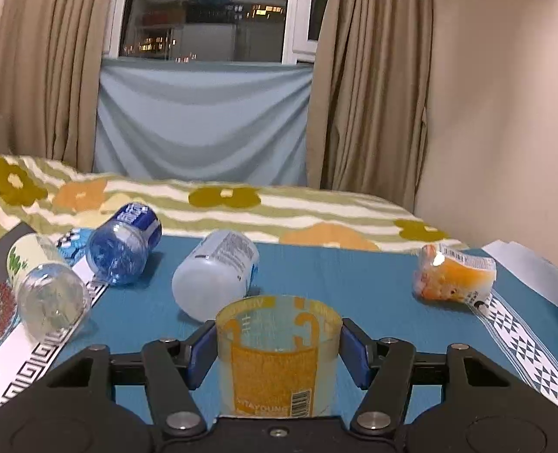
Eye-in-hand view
distance between the flowered blanket seen at (x=199, y=200) and the yellow-orange label seen at (x=277, y=356): 103.4 centimeters
camera range to the flowered blanket seen at (x=199, y=200): 109.8 centimeters
the point at (x=271, y=91) → the point at (x=139, y=127) length: 69.0 centimeters
depth at the yellow-orange label seen at (x=277, y=356): 11.0 centimeters
the point at (x=486, y=116) range from camera: 97.1 centimeters
camera-to-point at (x=14, y=159) distance: 101.5 centimeters
camera distance the point at (x=139, y=127) minus the point at (x=217, y=309): 124.5 centimeters
range to the point at (x=428, y=119): 135.8 centimeters
